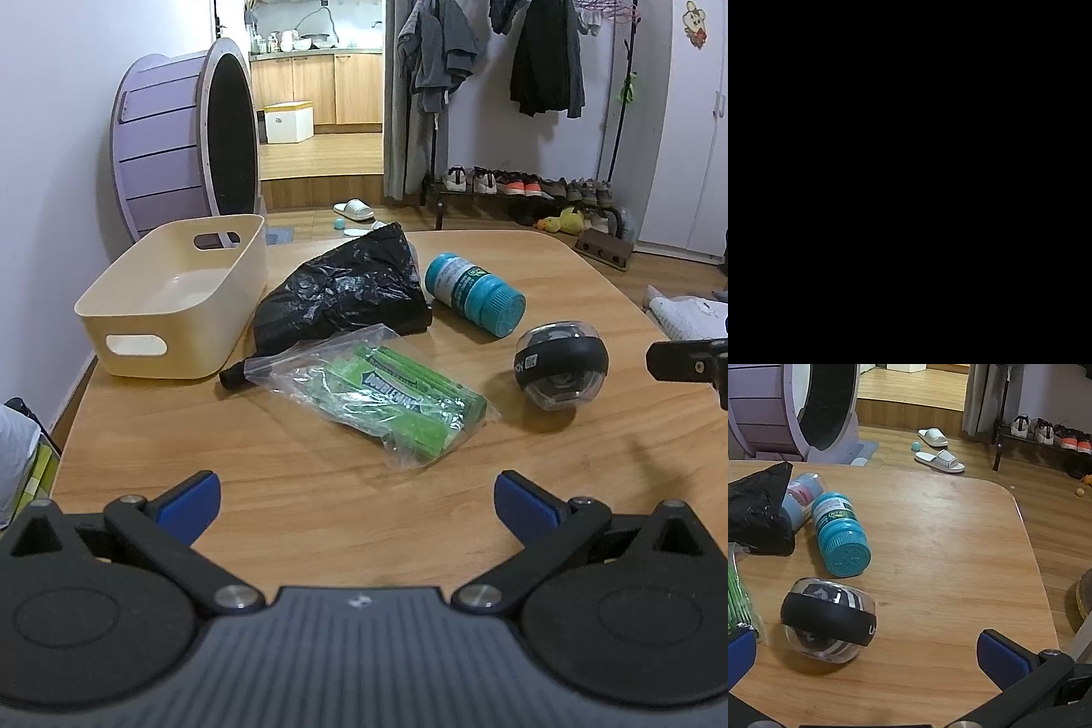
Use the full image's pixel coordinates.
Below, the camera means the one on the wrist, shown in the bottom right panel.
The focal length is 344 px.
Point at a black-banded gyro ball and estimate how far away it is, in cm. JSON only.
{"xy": [829, 619], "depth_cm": 22.0}
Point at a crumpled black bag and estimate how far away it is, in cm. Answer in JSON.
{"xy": [737, 516], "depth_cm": 34.4}
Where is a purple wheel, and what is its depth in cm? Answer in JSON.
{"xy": [788, 373], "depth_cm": 100.2}
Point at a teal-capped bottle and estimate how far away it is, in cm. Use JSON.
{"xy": [841, 536], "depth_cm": 31.4}
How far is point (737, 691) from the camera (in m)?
0.233
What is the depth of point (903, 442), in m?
1.898
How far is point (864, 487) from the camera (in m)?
0.469
